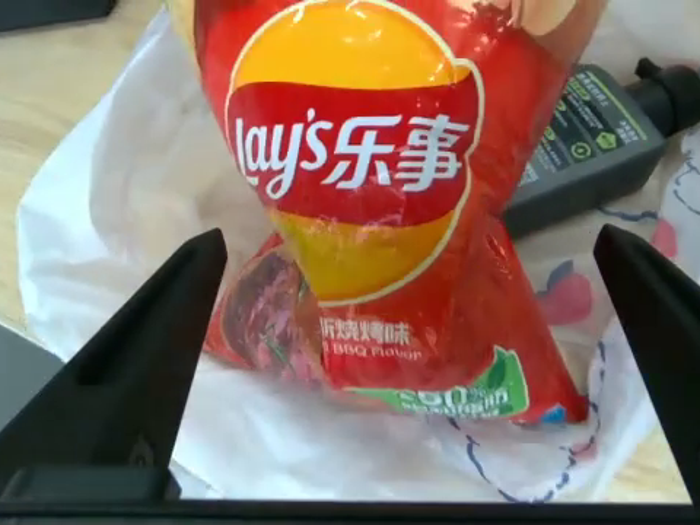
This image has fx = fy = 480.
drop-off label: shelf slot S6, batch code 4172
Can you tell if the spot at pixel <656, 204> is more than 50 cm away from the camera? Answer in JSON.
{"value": false}

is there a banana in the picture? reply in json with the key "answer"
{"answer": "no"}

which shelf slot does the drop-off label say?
the label says shelf slot S6.

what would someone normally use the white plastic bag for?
it's normally used for carrying shopping or other small items.

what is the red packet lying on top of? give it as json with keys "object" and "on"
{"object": "red packet", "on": "white plastic bag"}

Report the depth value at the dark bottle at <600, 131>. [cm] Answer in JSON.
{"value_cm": 20.4}

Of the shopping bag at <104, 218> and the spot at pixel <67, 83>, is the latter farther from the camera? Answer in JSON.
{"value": true}

